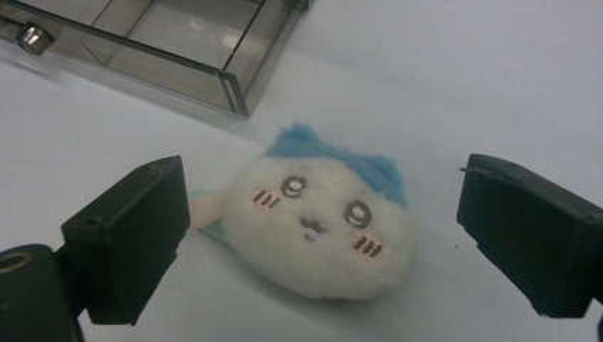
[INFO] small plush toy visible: Yes.
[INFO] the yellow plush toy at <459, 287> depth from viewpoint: Not in frame.
